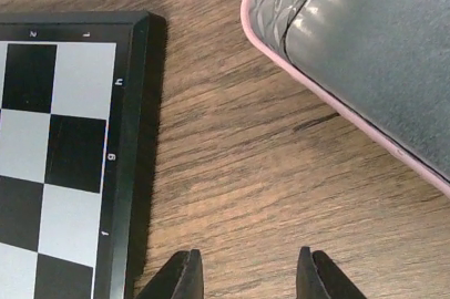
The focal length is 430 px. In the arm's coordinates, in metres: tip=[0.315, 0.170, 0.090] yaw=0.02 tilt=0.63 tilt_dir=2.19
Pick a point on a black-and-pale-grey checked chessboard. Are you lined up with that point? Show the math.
Black-and-pale-grey checked chessboard: pixel (11, 144)
Going straight down, the gripper lands at: (324, 224)
Error right in the image ≈ -0.143 m
Error up in the image ≈ 0.031 m
Image right, in the arm's axes = (cos(yaw), sin(yaw)) = (cos(0.02), sin(0.02)) = (1.000, 0.020)
Image up, in the arm's axes = (-sin(yaw), cos(yaw)) = (-0.020, 1.000)
Move = error right × image right + error up × image up = -0.143 × (1.000, 0.020) + 0.031 × (-0.020, 1.000) = (-0.144, 0.028) m
New position = tip + move = (0.315, 0.170) + (-0.144, 0.028) = (0.171, 0.198) m
Distance to move = √((-0.144)² + 0.028²) = 0.147 m
Lined up (within 0.02 m)? 0.147 ≥ 0.02, so no
